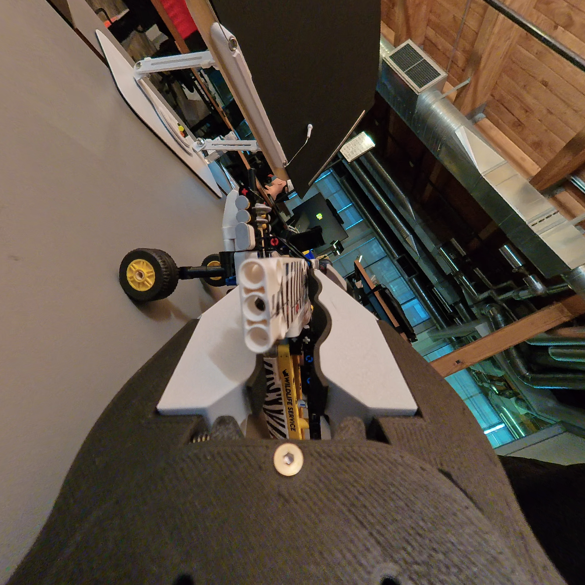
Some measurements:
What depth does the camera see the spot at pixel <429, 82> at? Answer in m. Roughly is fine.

2.60 m.

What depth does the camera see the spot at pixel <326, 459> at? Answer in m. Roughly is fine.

0.05 m.

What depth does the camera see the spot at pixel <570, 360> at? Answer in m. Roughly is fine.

2.42 m.

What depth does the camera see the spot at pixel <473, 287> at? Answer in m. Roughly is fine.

4.18 m.

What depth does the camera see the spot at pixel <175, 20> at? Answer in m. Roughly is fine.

1.19 m.

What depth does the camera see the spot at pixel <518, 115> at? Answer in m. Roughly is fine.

2.69 m.

